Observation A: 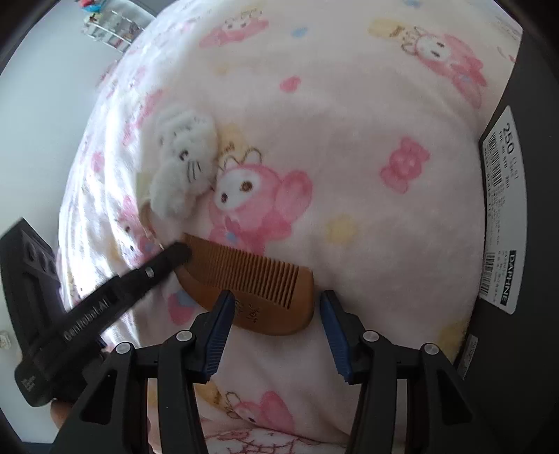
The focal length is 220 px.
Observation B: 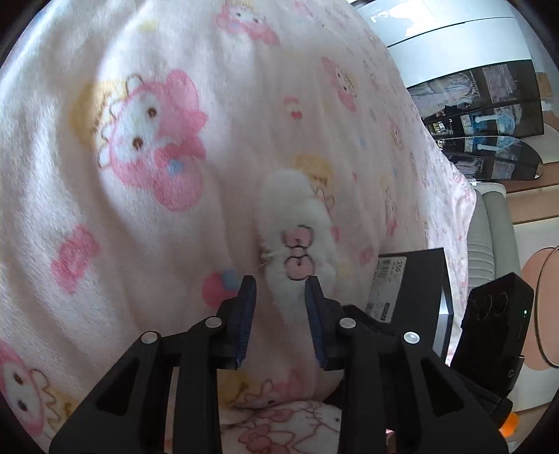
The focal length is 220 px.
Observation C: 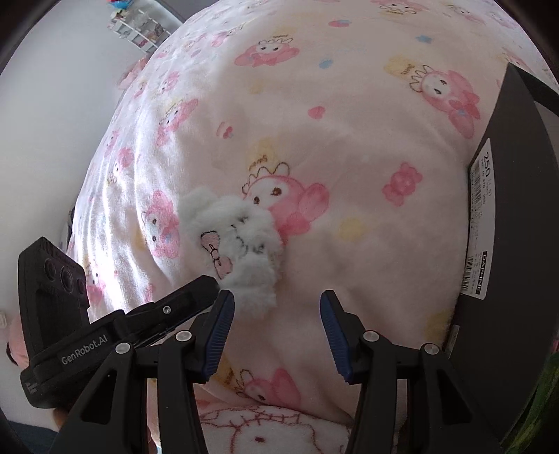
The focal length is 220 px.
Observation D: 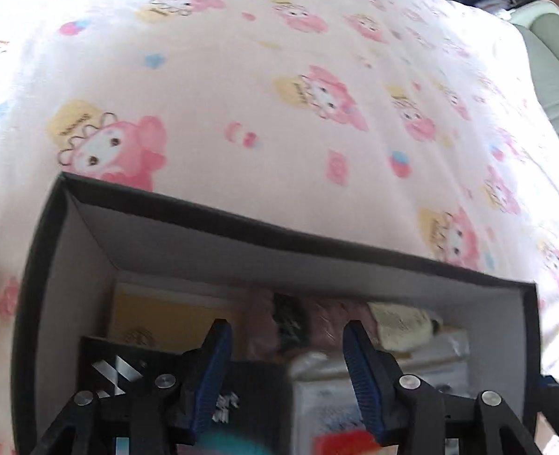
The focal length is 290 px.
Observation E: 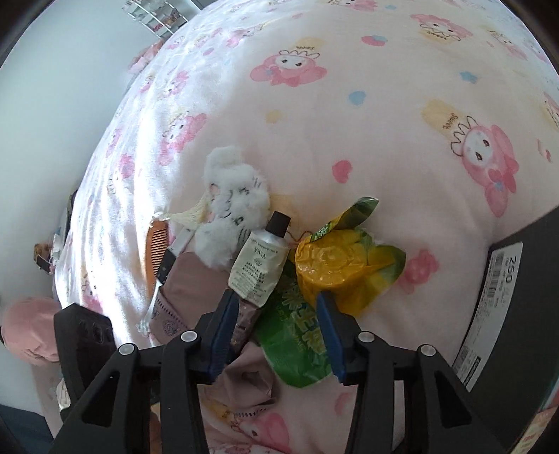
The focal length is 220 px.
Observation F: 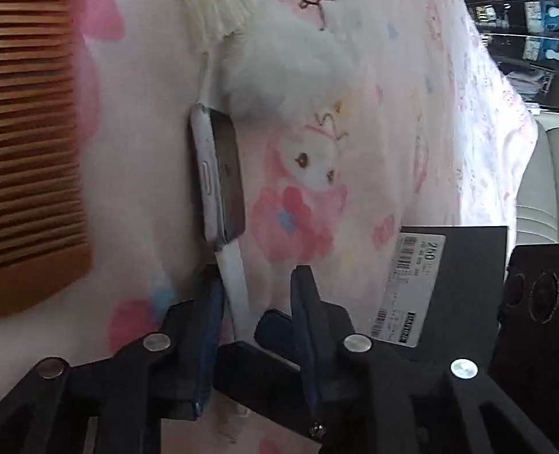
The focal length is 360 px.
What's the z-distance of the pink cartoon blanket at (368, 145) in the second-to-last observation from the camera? 5.8 inches
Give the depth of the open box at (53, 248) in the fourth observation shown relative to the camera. 2.8 inches
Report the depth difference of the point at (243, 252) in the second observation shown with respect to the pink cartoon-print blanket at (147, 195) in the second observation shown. 1.6 inches
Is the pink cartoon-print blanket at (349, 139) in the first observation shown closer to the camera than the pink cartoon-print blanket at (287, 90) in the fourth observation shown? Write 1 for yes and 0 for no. 1
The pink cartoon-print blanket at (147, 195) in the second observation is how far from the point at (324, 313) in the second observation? 4.1 inches
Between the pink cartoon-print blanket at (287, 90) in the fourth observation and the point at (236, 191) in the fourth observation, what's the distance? 4.8 inches
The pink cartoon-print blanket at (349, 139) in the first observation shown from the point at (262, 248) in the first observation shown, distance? 3.2 inches
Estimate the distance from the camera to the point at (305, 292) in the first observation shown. 4.3 inches
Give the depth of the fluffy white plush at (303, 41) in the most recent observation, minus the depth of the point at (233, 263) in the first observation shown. -1.2 inches
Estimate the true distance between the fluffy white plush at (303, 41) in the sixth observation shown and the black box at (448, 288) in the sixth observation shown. 8.9 inches
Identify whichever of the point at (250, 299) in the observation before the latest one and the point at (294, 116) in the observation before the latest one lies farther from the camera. The point at (294, 116) in the observation before the latest one
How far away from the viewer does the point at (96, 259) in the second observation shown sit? 2.9 inches
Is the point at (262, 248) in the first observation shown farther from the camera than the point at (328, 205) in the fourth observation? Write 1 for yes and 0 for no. 0
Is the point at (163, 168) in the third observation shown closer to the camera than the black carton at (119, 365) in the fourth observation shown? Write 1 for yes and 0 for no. 0
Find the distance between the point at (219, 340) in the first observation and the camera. 3.2 inches
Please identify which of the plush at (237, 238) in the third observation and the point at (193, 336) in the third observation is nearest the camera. The point at (193, 336) in the third observation
